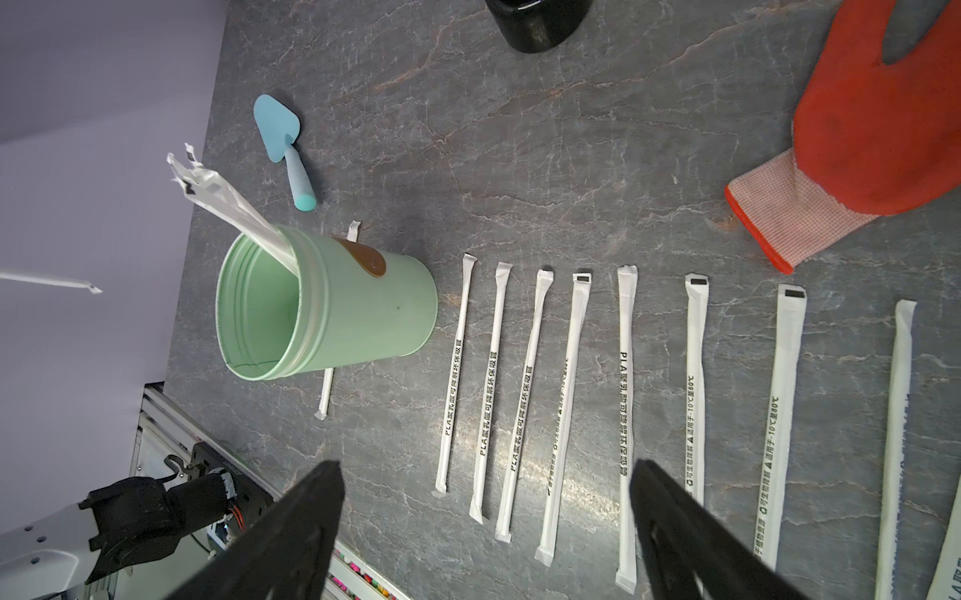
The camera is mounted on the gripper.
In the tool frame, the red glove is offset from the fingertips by 23.8cm to the right, 6.2cm up and 15.7cm forward.
